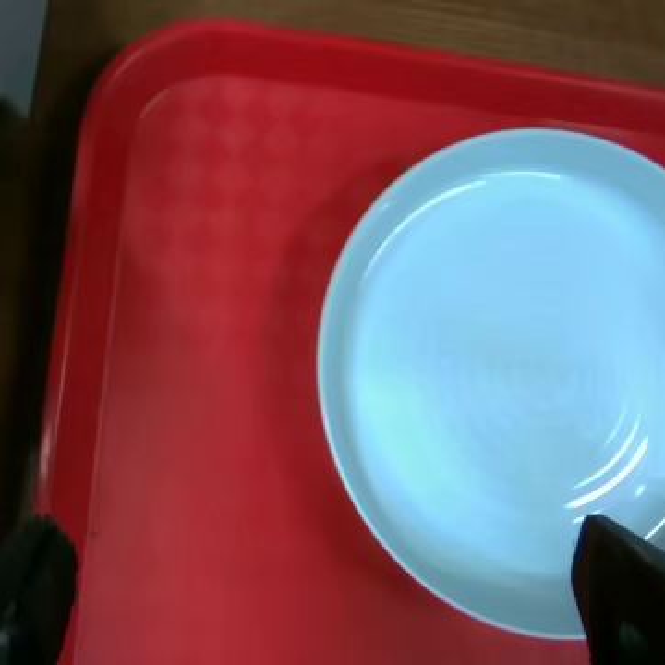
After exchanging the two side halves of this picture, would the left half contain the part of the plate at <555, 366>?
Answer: yes
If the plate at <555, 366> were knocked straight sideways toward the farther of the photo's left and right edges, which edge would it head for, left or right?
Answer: left
